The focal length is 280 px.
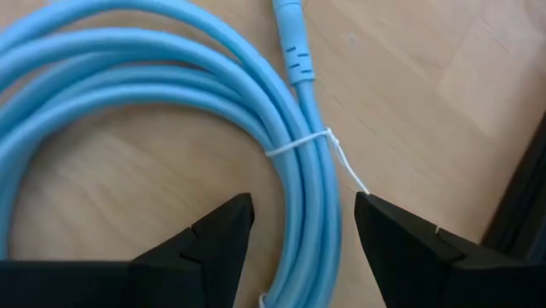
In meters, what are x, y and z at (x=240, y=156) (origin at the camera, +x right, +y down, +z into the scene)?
(-0.013, 0.001, 0.110)

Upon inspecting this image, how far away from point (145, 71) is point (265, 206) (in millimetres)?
68

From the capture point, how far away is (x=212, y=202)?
108 mm

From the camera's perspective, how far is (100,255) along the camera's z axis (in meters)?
0.099

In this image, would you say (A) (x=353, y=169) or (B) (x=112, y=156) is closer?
(B) (x=112, y=156)

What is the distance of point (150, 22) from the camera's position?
106 millimetres

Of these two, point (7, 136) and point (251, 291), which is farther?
point (251, 291)

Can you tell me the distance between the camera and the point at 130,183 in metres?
0.101

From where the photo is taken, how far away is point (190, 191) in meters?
0.106

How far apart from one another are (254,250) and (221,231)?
4.6 cm

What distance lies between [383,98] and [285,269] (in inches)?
3.33

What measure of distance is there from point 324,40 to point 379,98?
1.41 inches

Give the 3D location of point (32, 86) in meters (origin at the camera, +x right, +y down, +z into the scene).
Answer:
(-0.079, -0.022, 0.089)

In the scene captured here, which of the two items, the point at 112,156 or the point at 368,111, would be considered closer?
the point at 112,156

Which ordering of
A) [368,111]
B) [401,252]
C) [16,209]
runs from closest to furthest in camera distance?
[401,252] → [16,209] → [368,111]

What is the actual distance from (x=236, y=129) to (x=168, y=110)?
2.7 cm

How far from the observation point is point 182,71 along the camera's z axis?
10.0 cm

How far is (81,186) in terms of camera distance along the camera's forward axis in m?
0.098

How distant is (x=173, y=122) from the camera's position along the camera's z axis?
105 millimetres

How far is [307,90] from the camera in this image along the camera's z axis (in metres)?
0.105

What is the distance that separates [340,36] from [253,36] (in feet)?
0.124

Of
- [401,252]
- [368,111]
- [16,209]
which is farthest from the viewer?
[368,111]

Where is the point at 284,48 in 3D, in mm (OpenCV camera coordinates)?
(5, -41, 107)
